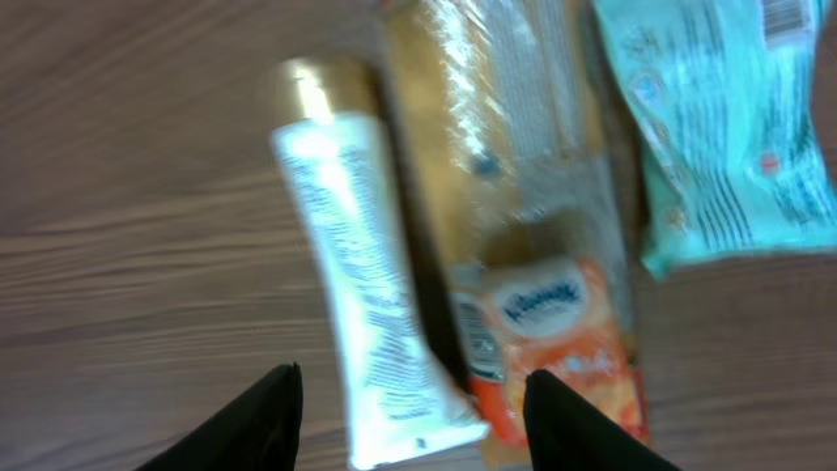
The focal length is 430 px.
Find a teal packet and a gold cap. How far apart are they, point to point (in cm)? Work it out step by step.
Teal packet: pixel (710, 58), depth ≈ 15.9 cm
Gold cap: pixel (323, 84), depth ≈ 17.2 cm
Difference across the image ≈ 14.9 cm
Depth difference = 17.2 − 15.9 = 1.3 cm
Distance = √(difference across the image² + depth difference²) = √(14.9² + 1.3²) = 15.0 cm
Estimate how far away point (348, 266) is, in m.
0.191
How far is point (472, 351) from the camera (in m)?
0.210
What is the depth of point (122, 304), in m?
0.280
